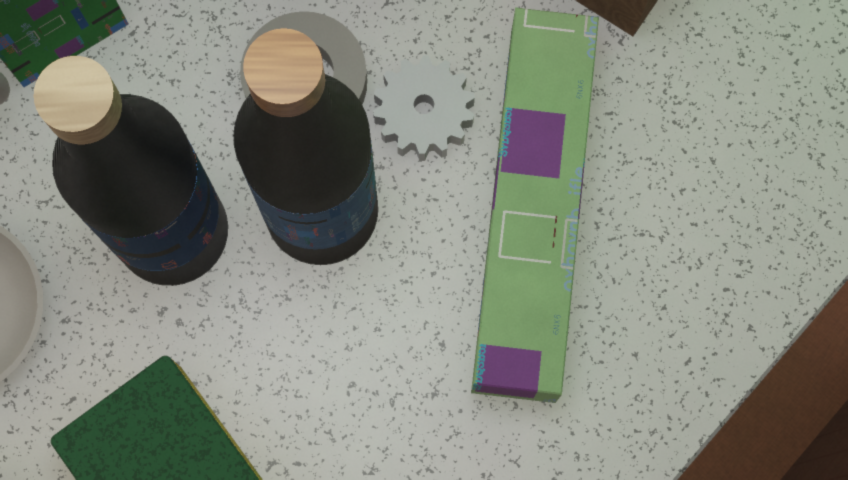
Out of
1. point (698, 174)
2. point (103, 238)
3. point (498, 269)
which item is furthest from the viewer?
point (698, 174)

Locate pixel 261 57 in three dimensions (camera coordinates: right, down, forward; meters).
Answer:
(-0.062, -0.069, 0.577)

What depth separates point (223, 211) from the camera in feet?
2.574

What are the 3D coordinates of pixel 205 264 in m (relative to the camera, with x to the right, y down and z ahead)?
(-0.112, 0.013, 0.780)

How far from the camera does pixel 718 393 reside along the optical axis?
78.2 centimetres

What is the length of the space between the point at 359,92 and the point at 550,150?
0.348 feet

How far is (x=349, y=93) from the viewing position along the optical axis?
0.662 meters

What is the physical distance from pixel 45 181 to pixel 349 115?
232mm

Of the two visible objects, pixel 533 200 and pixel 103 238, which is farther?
pixel 533 200

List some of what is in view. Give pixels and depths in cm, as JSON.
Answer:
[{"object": "bottle", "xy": [305, 151], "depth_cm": 63.0}]

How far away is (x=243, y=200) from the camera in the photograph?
80.3 centimetres

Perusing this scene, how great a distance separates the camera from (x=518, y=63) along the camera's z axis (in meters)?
0.779

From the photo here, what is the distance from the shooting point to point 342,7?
0.826m

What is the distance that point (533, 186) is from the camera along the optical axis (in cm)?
76.6

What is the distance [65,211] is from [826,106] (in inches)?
16.07

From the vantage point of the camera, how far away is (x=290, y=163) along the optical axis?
63.6 cm

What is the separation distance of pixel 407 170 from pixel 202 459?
0.614 ft

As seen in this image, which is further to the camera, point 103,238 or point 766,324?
point 766,324
